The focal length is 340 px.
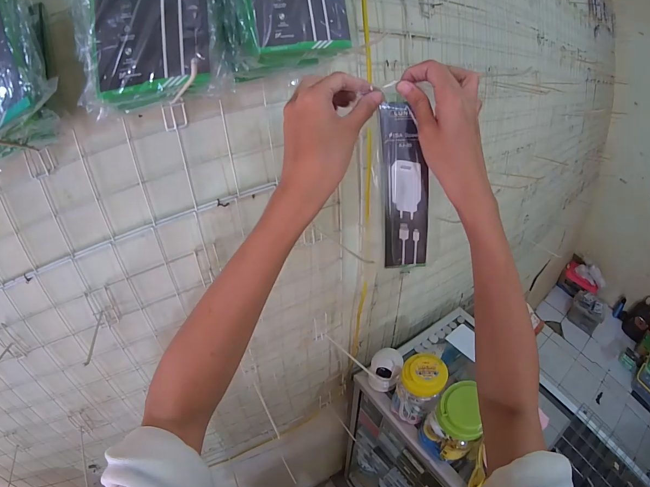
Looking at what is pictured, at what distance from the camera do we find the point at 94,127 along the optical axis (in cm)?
30.0

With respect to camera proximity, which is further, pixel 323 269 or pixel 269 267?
pixel 323 269

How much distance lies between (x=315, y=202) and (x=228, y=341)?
0.121 m

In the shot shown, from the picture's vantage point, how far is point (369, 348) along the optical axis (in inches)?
35.04

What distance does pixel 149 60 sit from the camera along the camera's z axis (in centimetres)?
19.4

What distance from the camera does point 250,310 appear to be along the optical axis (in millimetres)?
242

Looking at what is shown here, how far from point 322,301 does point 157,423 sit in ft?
1.584

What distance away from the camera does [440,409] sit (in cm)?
56.5

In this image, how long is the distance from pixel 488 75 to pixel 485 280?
0.616 m

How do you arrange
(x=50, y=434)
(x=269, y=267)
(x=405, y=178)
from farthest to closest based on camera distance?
(x=50, y=434)
(x=405, y=178)
(x=269, y=267)

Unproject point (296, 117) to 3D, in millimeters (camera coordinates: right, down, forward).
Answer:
(-20, -96, 242)

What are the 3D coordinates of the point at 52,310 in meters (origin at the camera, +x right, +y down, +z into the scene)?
(-0.379, 0.095, 0.348)

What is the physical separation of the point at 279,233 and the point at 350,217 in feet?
1.225

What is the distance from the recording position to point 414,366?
630 millimetres

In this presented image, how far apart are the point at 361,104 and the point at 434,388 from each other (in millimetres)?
572

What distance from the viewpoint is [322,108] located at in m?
0.236

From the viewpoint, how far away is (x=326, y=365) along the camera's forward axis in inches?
32.30

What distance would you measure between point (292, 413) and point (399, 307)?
415 mm

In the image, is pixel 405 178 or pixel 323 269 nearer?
pixel 405 178

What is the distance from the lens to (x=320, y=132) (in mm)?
233

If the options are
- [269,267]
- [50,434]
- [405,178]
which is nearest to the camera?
[269,267]

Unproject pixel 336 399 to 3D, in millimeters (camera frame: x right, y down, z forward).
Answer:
(42, 452, 898)
